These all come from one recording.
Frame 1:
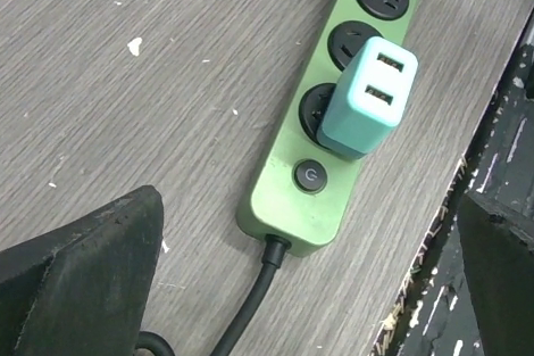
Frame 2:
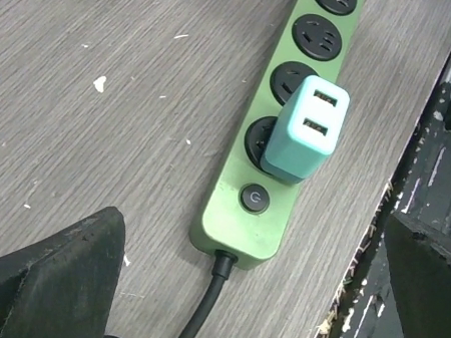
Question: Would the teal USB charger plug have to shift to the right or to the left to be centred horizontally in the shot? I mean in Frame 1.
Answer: left

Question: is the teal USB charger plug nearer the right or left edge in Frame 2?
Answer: right

